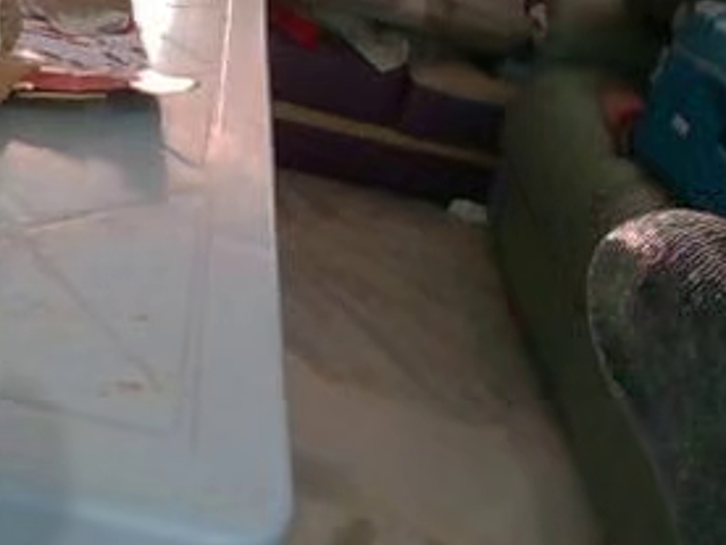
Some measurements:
At what distance from the camera does the point at (138, 364) appear? Reply in plain English.
Answer: About 31.2 centimeters.
Depth estimate for the point at (167, 396), please. Reply in plain English.
Answer: I'd say 30.3 centimeters.
Estimate how far the point at (56, 175) lies from the point at (82, 248) in the physical scene. Reply in plain English.
Answer: My estimate is 6.1 centimeters.
Is the point at (56, 175) more remote from the camera than the point at (238, 93)? (yes/no)
Answer: No.
